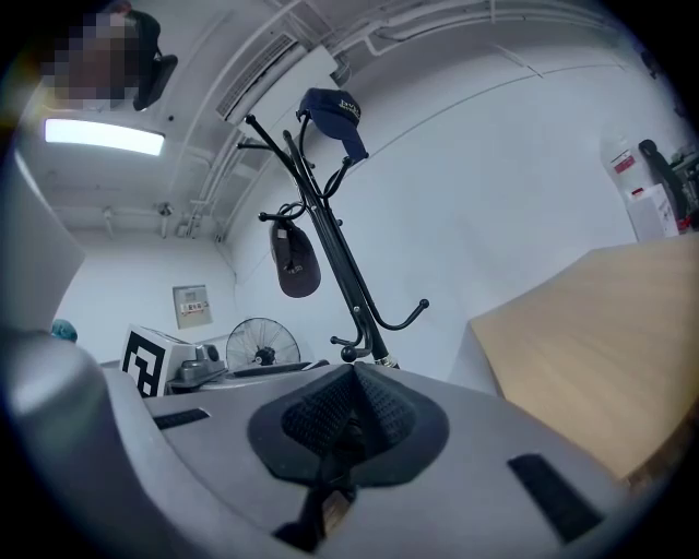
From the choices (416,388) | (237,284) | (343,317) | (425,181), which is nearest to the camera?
(416,388)

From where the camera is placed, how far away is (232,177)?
5.336ft

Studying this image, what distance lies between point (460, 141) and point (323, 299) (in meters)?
1.67

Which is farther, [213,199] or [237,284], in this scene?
[237,284]

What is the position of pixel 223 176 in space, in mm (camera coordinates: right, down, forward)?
(-1576, -1271, 1522)

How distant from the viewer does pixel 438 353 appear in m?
1.02

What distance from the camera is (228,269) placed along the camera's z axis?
2.26 meters

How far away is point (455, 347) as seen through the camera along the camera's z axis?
3.162 ft

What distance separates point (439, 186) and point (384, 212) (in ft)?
1.41

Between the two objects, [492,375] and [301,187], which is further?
[492,375]

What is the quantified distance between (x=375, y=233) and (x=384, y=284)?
390mm

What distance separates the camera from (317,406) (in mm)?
66

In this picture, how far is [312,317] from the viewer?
4.949 feet

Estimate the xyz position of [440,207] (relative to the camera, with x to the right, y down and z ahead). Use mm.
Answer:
(590, -483, 980)

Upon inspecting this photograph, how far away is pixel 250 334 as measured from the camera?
56.65 inches

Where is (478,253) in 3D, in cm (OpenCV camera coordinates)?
(79.2, -16.5, 88.3)

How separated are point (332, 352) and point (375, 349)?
4.042 ft

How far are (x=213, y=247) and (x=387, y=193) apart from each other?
2705mm

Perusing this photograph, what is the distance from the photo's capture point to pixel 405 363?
112.6 cm

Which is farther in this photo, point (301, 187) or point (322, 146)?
point (322, 146)

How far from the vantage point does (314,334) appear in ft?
4.96

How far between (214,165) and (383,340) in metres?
2.55

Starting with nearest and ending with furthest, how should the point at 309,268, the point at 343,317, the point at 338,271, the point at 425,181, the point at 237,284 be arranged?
1. the point at 338,271
2. the point at 309,268
3. the point at 425,181
4. the point at 343,317
5. the point at 237,284
